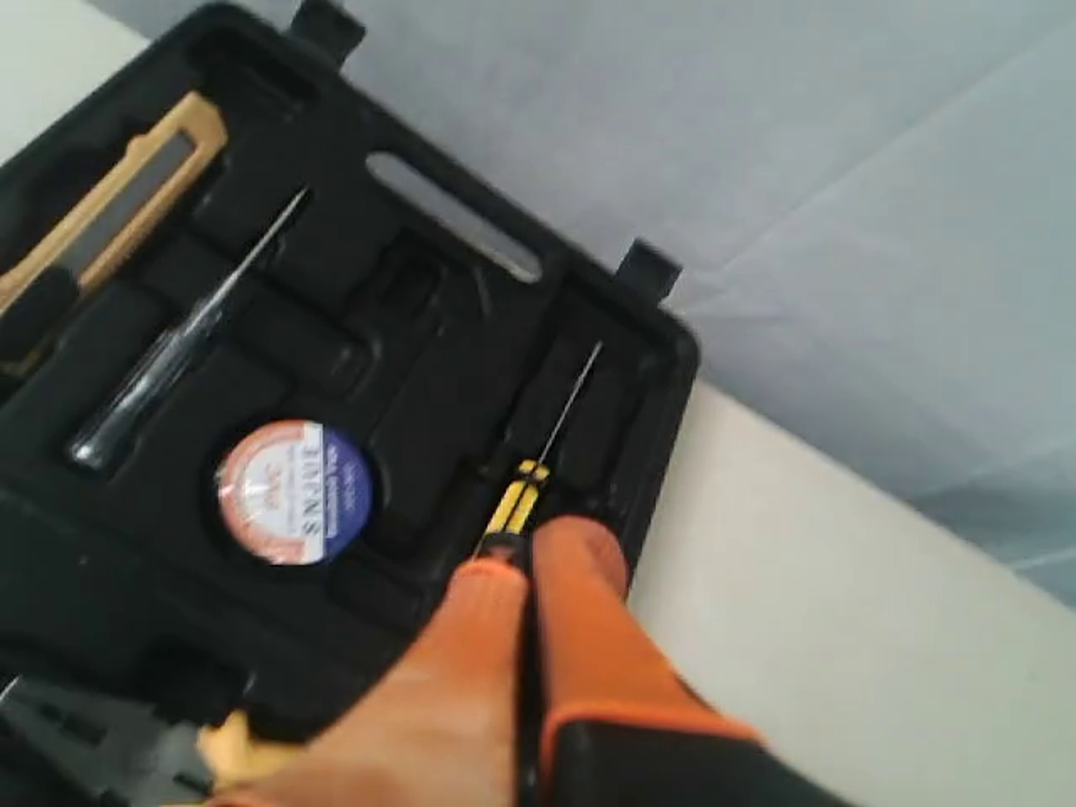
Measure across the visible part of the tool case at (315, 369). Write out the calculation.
Actual size: about 28.7 cm
Endpoints: (34, 369), (695, 369)
Size in the image = 695 - 34 = 661 px
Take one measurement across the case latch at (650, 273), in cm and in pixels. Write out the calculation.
Actual size: about 3.2 cm
Endpoints: (626, 256), (671, 288)
Size in the image = sqrt((671 - 626)^2 + (288 - 256)^2) = 55 px
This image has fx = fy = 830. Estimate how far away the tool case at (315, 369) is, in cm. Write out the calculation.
Distance = focal length * actual size / size in the image = 830 * 28.7 / 661 = 36.0 cm
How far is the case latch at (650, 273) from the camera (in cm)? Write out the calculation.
Distance = focal length * actual size / size in the image = 830 * 3.2 / 55 = 48.3 cm
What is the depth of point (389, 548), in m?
0.305
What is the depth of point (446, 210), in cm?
40.9
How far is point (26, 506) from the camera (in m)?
0.247
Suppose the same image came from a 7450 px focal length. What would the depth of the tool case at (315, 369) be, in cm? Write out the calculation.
Distance = focal length * actual size / size in the image = 7450 * 28.7 / 661 = 323.5 cm
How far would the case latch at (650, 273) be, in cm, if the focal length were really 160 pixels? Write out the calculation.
Distance = focal length * actual size / size in the image = 160 * 3.2 / 55 = 9.3 cm
